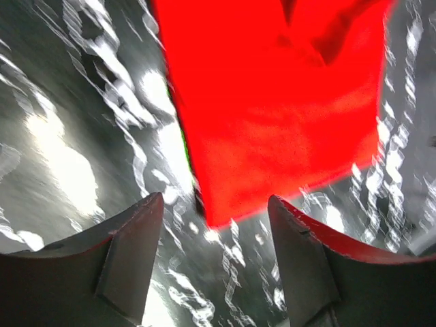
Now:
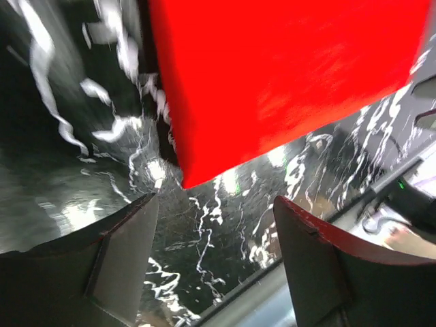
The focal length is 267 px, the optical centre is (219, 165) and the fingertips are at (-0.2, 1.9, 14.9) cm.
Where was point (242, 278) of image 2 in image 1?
[272, 323]
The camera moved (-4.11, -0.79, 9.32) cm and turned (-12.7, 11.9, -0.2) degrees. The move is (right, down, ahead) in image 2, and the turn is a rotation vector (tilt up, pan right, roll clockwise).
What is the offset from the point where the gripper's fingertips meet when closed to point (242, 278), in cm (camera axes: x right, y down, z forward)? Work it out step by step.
Same point in image 1: (272, 323)
Lens distortion: small
With the camera's turn undone = (272, 323) rotated by (12.7, -11.9, 0.2) degrees = (213, 249)
Shift in x = 213 - 242 = -29 px
Pixels from centre = 213 - 219 = -6 px
Depth = (focal length × move right - pixels from centre × move ahead) / shift = (267 × (-4.11) - (-6) × 9.32) / (-29) = (-1097.37 - (-55.92)) / (-29) = -1041.45 / (-29) = 35.9 cm
Right of the camera = (x - centre x) × depth / focal length = (242 - 219) × 35.9 / 267 = 3.1 cm
Down from the camera = (y - centre y) × depth / focal length = (278 - 165) × 35.9 / 267 = 15.2 cm
Offset = (right, down, depth) - fingertips = (3.1, 15.2, 35.9) - (-0.2, 1.9, 14.9) = (3.3, 13.3, 21.0) cm
If I closed now, would that point be between the fingertips? no
